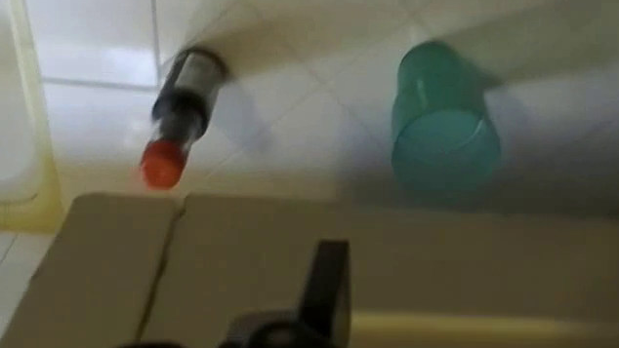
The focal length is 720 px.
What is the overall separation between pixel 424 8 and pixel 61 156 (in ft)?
1.260

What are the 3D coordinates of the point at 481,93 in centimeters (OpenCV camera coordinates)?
(16.3, -7.7, 66.3)

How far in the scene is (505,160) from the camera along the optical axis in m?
0.705

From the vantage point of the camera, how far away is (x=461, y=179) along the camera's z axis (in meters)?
0.576

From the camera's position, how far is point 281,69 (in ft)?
2.178

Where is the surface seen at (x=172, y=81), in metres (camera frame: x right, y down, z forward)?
(-0.114, -0.078, 0.631)

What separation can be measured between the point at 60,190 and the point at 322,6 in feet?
1.104

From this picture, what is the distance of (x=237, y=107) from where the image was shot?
68.8cm

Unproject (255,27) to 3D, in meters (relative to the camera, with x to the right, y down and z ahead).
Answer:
(-0.045, -0.128, 0.642)

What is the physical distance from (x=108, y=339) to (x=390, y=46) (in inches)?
17.05

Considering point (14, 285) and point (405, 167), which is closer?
point (405, 167)

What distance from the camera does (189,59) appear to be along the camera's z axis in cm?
65.0

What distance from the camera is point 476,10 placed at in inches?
24.37

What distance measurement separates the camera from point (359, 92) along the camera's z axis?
671 millimetres

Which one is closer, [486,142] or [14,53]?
[486,142]

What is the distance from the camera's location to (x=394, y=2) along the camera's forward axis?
0.619m

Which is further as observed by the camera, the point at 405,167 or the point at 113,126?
the point at 113,126

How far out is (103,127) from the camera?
715 mm

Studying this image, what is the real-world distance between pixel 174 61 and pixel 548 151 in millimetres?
367

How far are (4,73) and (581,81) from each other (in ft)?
1.775

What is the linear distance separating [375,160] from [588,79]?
0.219 metres
